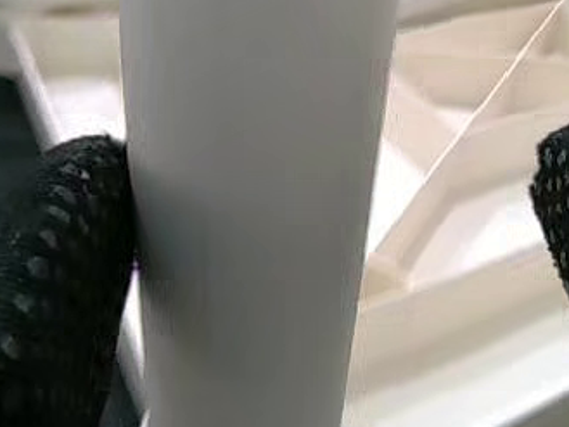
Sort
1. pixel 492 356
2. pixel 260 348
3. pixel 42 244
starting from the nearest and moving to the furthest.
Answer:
1. pixel 42 244
2. pixel 260 348
3. pixel 492 356

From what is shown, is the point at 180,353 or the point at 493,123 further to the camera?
the point at 493,123

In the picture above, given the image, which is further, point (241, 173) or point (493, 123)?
point (493, 123)

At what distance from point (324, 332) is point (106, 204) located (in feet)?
0.119

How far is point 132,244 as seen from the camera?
0.092 meters

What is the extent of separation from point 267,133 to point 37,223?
0.027m

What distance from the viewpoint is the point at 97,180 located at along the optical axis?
8.5 centimetres

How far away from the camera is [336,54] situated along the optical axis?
0.079m

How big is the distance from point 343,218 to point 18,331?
0.145 ft

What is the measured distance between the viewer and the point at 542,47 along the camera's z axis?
38.4 centimetres

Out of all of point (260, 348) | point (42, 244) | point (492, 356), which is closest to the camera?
point (42, 244)

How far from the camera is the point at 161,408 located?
0.108 metres

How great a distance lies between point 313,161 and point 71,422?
39 mm

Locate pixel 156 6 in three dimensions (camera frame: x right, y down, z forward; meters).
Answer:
(-0.014, -0.023, 0.077)

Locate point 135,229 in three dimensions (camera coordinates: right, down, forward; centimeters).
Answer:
(-2.0, 0.2, 9.3)

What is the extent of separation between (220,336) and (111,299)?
18 mm

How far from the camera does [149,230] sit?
91 mm

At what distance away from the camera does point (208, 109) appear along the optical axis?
0.260 feet

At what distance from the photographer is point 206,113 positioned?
0.079m

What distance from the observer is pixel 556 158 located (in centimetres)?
9.3

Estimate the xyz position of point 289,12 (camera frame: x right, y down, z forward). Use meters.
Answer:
(0.001, -0.022, 0.074)

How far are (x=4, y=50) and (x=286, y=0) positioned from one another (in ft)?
0.923
